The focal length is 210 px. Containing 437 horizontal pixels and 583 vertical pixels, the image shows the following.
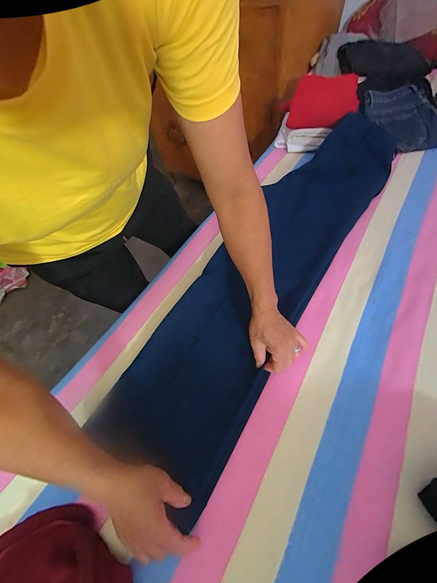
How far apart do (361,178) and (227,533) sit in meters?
0.808

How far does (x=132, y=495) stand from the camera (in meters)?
0.265

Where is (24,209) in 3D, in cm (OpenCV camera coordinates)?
(-17.5, -7.4, 19.6)

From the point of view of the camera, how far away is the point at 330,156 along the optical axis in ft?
1.987

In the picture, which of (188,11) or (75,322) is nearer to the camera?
(188,11)

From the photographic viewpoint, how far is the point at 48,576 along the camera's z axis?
263 millimetres

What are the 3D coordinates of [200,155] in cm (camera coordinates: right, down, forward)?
(-2.0, -16.2, 25.1)

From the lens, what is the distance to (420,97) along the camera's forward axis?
641 millimetres

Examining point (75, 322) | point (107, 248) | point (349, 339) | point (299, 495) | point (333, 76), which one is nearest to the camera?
point (299, 495)

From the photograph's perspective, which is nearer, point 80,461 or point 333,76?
point 80,461

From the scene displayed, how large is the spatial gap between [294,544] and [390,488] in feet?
0.501

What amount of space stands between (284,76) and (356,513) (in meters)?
1.153

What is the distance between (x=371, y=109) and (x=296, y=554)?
1038 mm

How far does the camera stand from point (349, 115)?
2.054 feet

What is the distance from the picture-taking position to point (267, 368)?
1.215ft

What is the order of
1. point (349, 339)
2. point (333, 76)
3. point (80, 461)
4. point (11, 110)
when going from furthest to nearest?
point (333, 76) > point (349, 339) > point (80, 461) > point (11, 110)

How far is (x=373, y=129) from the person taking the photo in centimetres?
59.7

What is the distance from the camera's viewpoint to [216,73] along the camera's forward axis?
187 millimetres

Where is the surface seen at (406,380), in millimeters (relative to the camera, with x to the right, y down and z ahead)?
(312, 147, 348)

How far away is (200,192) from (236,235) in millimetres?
1212

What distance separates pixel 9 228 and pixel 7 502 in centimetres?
42.3

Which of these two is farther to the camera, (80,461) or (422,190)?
(422,190)

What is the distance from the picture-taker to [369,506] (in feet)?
0.984
